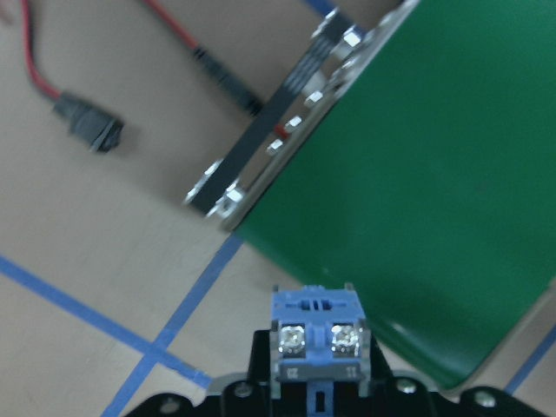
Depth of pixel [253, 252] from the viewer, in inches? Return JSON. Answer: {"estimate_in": 10.5}
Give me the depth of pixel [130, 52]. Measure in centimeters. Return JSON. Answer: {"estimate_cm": 24.3}
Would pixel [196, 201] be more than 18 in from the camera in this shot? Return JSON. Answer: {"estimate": false}
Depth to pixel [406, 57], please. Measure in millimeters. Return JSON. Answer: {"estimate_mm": 189}
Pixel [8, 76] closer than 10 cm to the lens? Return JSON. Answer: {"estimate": false}
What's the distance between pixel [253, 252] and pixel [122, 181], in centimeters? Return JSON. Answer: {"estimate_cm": 9.5}
